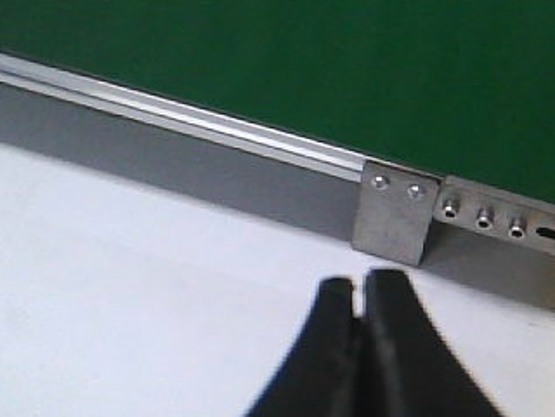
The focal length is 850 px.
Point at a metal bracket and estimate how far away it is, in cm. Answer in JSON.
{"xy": [394, 195], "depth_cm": 36.3}
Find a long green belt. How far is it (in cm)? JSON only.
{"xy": [346, 47], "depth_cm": 39.2}
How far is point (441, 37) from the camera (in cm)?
40.1
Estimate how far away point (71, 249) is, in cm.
39.4
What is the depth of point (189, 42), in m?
0.39
